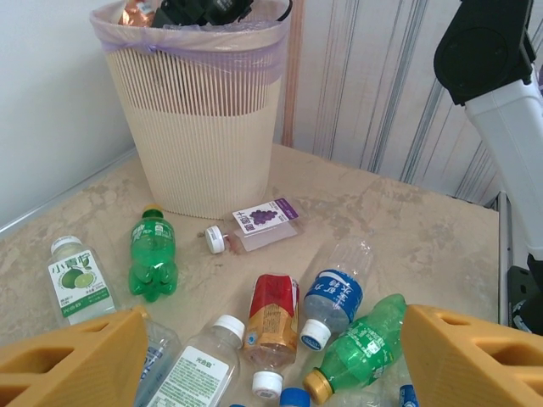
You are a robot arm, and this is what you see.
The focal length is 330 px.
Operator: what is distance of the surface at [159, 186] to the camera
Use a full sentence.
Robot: The surface at [159, 186] has a depth from the camera of 21.2 inches.
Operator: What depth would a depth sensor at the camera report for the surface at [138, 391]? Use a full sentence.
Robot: Looking through the camera, the surface at [138, 391] is about 12.1 inches away.
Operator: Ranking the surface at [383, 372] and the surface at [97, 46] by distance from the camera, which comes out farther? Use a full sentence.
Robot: In terms of distance to the camera, between the surface at [383, 372] and the surface at [97, 46] the larger belongs to the surface at [97, 46].
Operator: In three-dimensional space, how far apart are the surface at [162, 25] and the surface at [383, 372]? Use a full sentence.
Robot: Measured in 3D, the distance from the surface at [162, 25] to the surface at [383, 372] is 18.1 inches.
